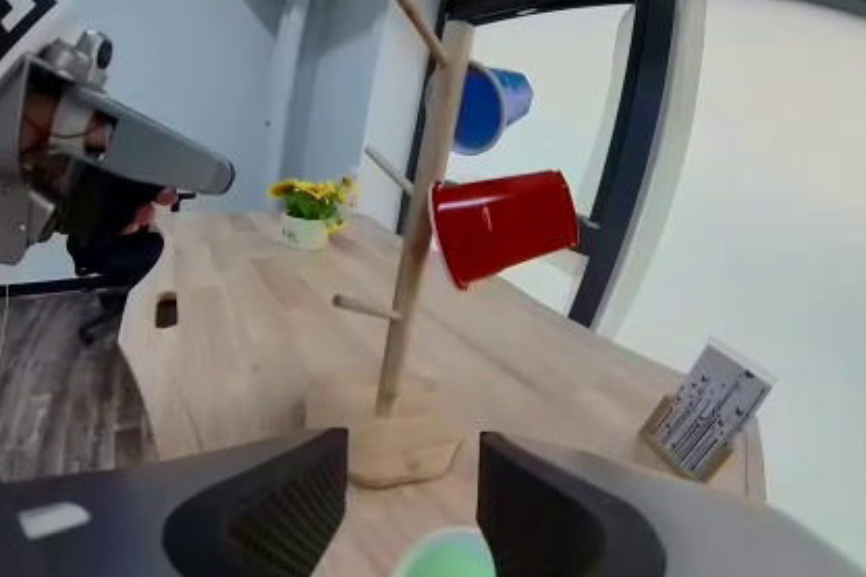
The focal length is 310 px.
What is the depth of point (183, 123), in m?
1.500
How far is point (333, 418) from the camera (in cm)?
26.9
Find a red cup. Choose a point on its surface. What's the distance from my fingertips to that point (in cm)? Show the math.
Where the fingertips would meet: at (395, 425), depth ≈ 10.7 cm
Red cup: at (499, 223), depth ≈ 16.9 cm
Forward = object depth - fingertip depth = 16.9 - 10.7 = 6.2 cm
Right of the fingertips ≈ 5.4 cm
Down from the fingertips ≈ -8.4 cm
Straight-line distance = √(forward² + right² + down²) = √(6.2² + 5.4² + (-8.4)²) = 11.8 cm
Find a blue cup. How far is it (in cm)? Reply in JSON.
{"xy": [499, 98], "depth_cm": 19.6}
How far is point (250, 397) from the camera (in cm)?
28.0
